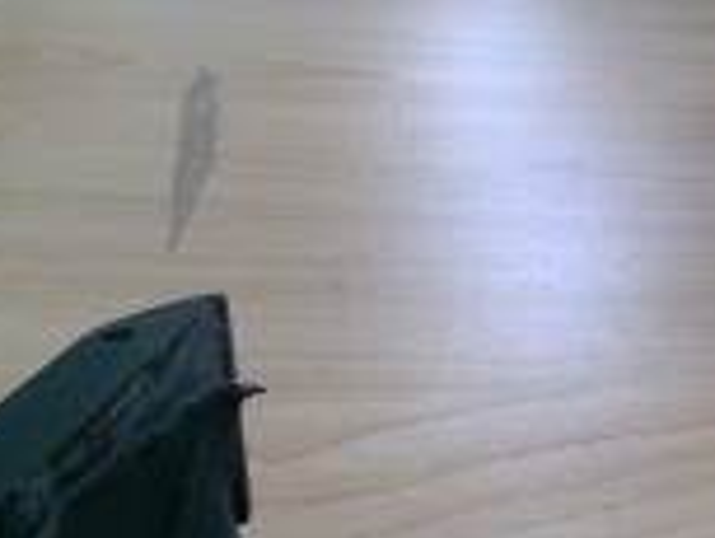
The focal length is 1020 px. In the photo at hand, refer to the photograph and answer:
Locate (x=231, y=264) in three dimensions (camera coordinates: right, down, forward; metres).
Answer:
(-0.026, -0.001, 0.235)

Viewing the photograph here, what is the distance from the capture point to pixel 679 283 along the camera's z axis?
0.773ft

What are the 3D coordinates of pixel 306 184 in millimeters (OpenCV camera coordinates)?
(-12, -21, 264)

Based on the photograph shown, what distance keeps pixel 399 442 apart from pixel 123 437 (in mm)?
116

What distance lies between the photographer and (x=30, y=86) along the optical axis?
0.978ft

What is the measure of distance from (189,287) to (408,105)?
10.6cm

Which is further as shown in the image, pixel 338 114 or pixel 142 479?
pixel 338 114

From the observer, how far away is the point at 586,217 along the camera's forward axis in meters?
0.259

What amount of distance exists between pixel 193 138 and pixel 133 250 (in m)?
0.052

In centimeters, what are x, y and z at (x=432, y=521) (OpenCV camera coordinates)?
(1.3, 4.3, 17.3)

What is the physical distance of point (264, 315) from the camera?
0.219 m

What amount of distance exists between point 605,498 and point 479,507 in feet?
0.077

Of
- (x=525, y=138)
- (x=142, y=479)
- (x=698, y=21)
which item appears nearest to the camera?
(x=142, y=479)

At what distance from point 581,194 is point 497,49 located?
95mm

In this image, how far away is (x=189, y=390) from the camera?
3.47 inches

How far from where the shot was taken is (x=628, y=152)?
290 mm

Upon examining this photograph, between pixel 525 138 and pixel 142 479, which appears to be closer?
pixel 142 479

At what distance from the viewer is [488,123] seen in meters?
0.299

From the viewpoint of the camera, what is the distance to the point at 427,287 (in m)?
0.230

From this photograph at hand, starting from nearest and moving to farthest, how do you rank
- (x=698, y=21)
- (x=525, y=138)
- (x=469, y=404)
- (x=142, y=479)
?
(x=142, y=479) < (x=469, y=404) < (x=525, y=138) < (x=698, y=21)

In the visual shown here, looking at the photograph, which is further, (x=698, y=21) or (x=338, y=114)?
(x=698, y=21)

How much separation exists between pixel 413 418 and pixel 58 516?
130 millimetres

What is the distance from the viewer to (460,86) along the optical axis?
31.8 cm
